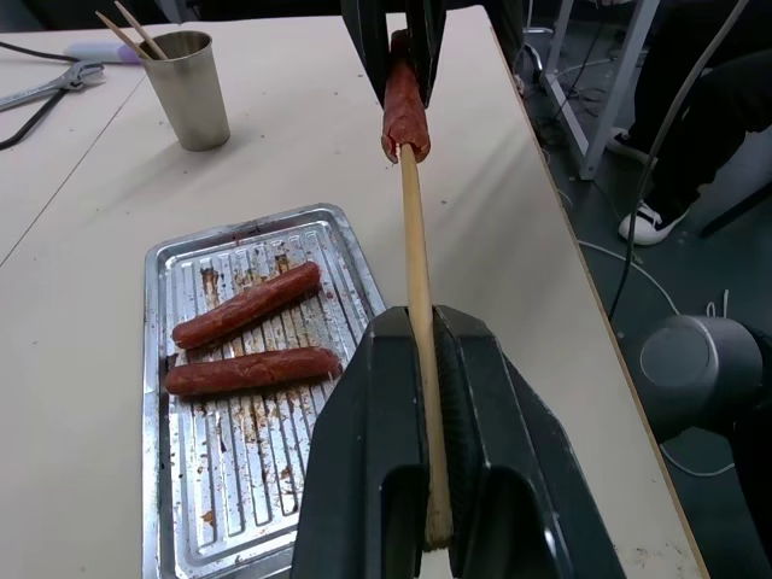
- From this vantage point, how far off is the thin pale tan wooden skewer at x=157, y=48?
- It's 39.4 cm away.
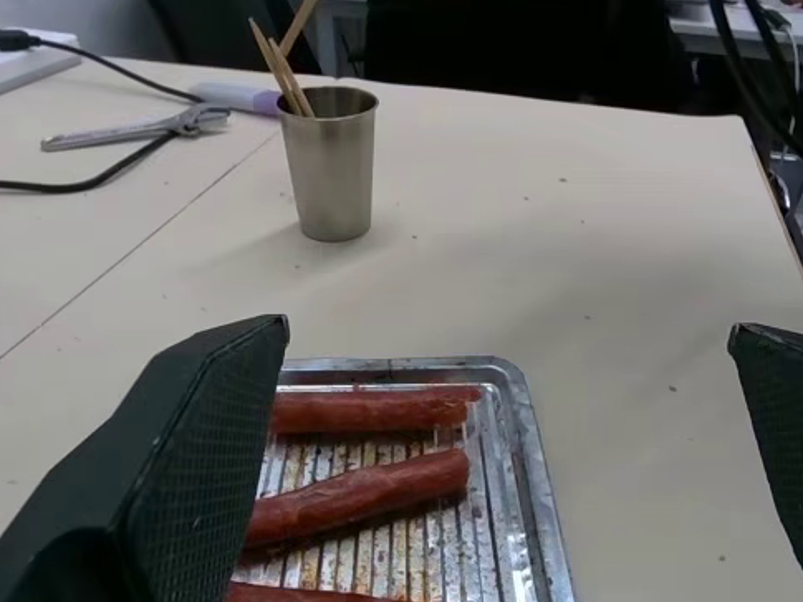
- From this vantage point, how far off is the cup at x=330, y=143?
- It's 38.6 cm away.
